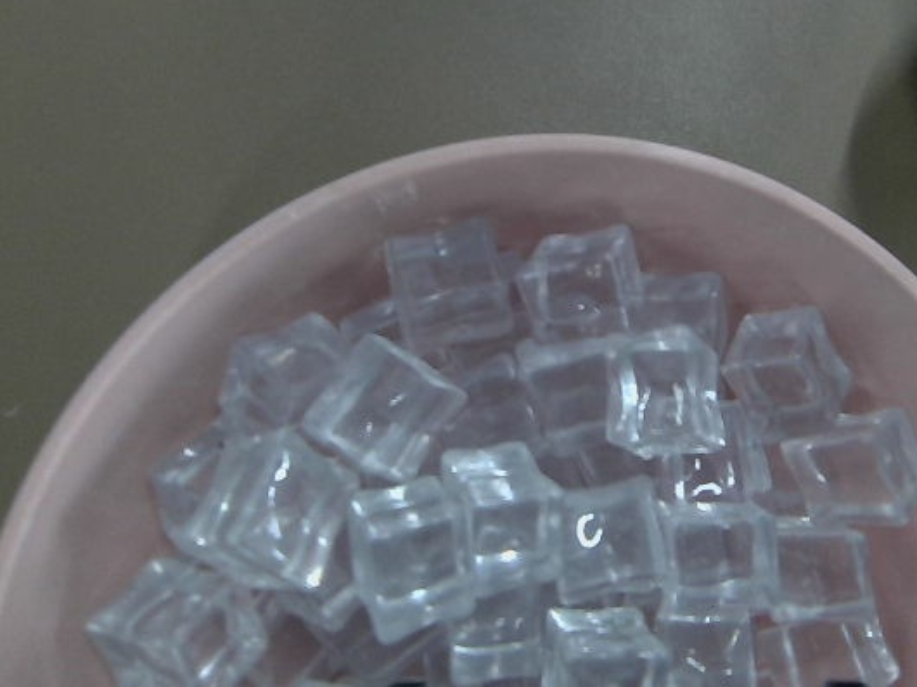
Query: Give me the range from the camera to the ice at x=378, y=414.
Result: approx. 167mm
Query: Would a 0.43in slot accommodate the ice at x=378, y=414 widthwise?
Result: no
